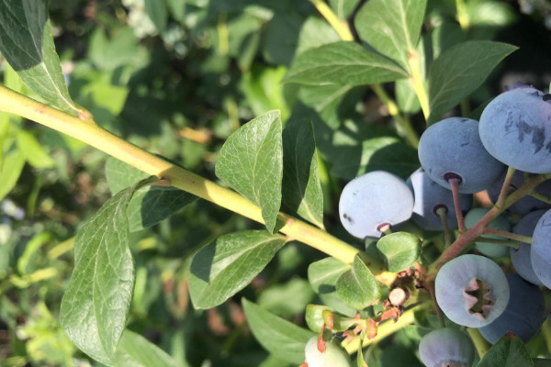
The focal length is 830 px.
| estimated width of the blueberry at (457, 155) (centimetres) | 1.6 |
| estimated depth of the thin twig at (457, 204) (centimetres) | 15.8 |
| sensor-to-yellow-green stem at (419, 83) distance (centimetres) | 19.3 |
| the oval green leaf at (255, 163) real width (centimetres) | 1.3 |
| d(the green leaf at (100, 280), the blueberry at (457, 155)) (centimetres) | 7.0 |
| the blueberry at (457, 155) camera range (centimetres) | 15.6 |
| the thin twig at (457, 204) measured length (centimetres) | 1.1 |
